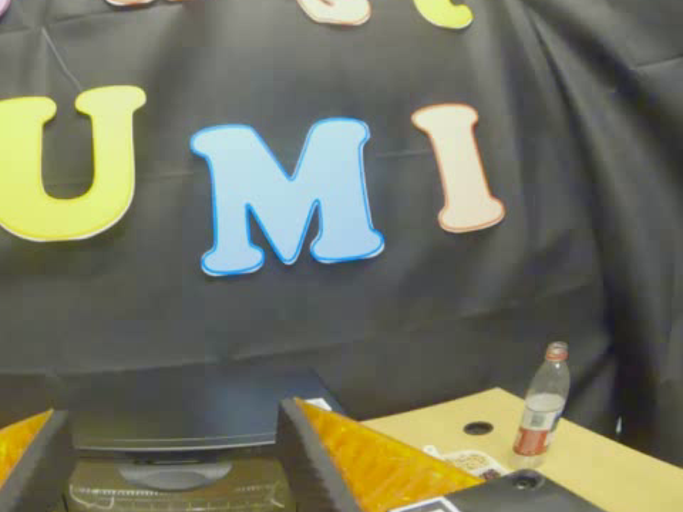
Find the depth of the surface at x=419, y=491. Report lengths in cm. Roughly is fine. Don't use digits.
ten centimetres
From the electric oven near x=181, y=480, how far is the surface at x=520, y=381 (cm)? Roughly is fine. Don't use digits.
eighty-eight centimetres
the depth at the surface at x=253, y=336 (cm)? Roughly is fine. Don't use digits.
eighty-six centimetres
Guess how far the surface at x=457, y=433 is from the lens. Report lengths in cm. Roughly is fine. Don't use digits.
seventy-nine centimetres
